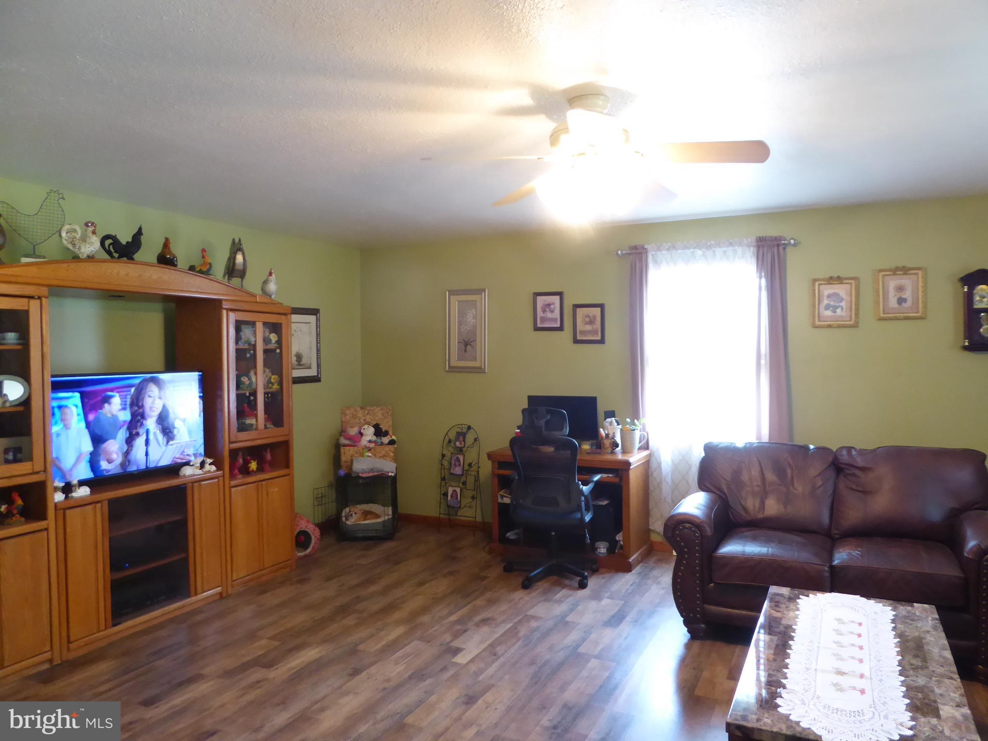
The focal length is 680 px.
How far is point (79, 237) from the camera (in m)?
3.470
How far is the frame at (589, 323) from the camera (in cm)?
523.6
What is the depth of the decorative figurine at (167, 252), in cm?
397.2
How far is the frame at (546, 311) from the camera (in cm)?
538.4
